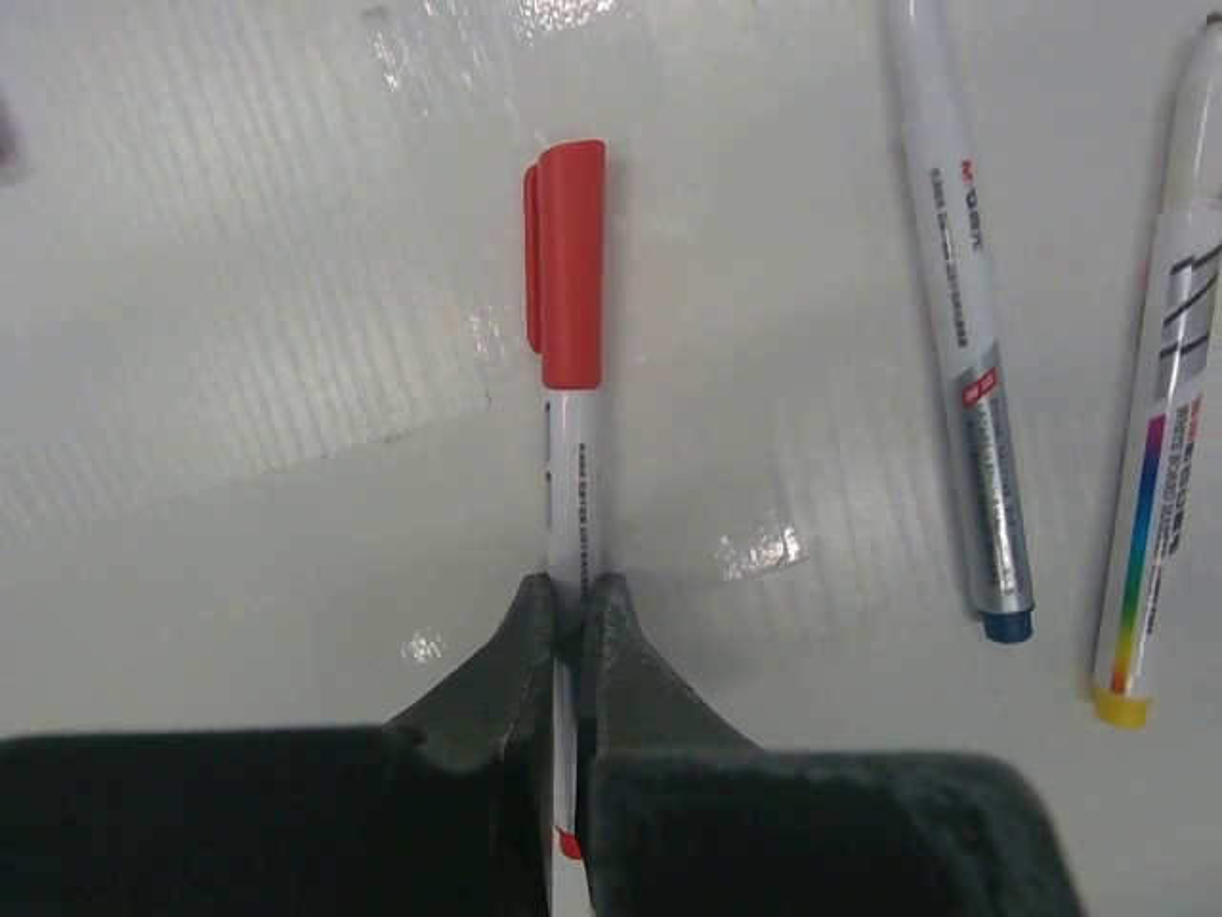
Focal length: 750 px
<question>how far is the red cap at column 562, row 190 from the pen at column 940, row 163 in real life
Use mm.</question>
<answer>64 millimetres</answer>
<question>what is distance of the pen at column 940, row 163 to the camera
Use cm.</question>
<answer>12.5 centimetres</answer>
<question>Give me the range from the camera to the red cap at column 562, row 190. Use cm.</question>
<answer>12.3 centimetres</answer>
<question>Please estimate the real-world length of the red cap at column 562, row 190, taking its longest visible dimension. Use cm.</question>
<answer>4.1 centimetres</answer>
